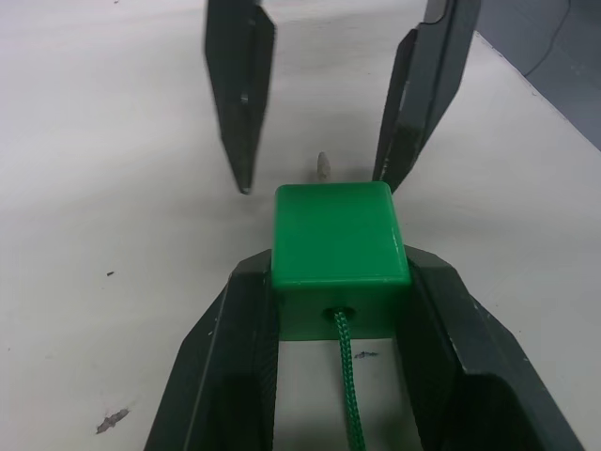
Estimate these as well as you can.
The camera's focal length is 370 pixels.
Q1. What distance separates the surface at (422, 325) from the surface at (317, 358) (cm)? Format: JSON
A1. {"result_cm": 3.2}

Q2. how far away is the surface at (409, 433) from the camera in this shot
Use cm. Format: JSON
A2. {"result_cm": 7.9}

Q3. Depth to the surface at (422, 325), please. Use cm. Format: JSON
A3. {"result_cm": 6.9}

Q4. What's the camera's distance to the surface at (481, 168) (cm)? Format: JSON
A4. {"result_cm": 12.9}

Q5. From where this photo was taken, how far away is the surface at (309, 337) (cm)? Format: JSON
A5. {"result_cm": 9.2}

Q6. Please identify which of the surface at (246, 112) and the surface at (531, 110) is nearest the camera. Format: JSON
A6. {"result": "surface at (246, 112)"}

